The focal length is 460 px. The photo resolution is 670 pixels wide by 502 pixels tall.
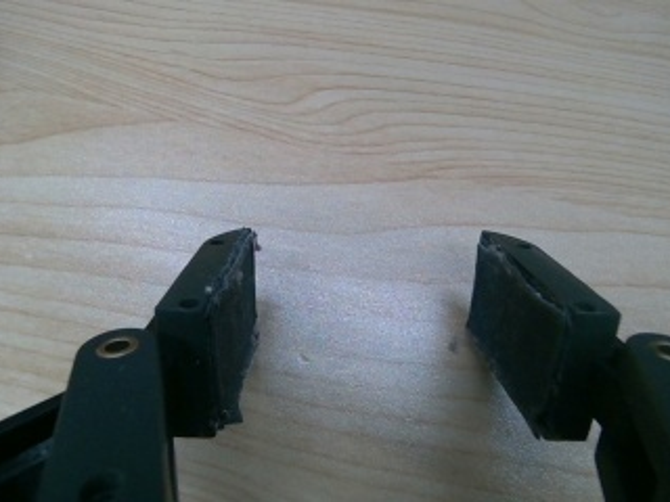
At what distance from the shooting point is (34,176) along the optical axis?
0.127m

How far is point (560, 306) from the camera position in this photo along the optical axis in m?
0.068

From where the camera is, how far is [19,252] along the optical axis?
0.378 feet

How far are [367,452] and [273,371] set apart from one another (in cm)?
2.7

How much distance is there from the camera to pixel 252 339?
10.2 centimetres

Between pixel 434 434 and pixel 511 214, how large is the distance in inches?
2.46

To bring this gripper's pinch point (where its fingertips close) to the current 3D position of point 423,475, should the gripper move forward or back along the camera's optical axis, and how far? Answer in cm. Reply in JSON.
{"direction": "back", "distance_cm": 2.0}

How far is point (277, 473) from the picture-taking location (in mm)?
92

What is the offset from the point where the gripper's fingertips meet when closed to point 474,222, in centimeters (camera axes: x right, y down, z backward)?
(3.0, -1.4, -1.0)

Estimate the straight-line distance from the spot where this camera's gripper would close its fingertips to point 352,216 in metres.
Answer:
0.019

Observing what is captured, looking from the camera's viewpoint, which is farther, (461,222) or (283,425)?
(461,222)

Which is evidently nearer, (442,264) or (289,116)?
(442,264)

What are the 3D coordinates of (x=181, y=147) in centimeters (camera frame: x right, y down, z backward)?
(-4.5, -3.1, -13.3)

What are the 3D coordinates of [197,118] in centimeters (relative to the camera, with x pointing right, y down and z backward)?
(-4.2, -4.1, -13.9)

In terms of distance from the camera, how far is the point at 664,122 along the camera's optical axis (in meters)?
0.143

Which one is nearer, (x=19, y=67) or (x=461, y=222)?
(x=461, y=222)

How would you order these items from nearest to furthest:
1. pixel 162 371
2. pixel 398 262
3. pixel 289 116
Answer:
pixel 162 371 → pixel 398 262 → pixel 289 116

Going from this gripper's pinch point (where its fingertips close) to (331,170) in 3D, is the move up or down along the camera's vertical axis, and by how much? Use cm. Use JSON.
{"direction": "up", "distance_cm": 2.9}

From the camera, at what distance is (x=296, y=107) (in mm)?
142

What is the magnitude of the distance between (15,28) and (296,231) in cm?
13.3

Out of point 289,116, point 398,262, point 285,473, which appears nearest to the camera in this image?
point 285,473

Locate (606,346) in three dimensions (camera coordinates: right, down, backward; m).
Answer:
(0.040, 0.014, -0.067)

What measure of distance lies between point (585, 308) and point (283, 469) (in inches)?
2.54

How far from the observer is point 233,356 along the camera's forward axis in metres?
0.077

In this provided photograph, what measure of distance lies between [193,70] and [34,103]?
0.051m

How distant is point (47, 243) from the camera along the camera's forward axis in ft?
0.382

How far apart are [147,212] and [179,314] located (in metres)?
0.066
